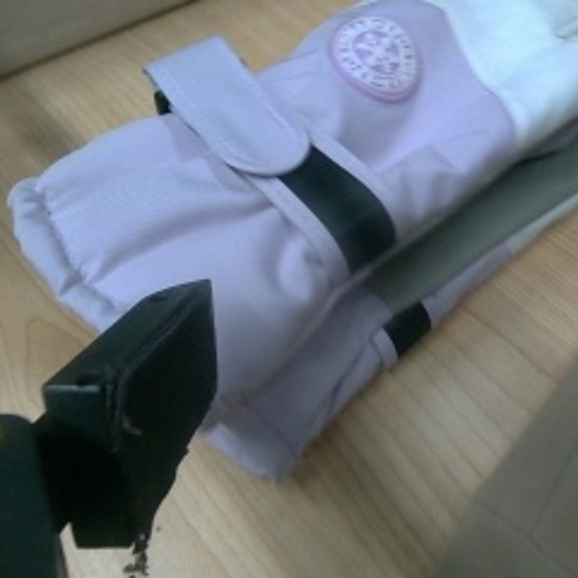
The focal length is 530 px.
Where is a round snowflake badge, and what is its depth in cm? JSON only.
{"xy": [372, 42], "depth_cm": 15.8}
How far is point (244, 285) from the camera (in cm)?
12.4
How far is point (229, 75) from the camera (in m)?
0.155
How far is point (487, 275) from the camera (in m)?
0.201
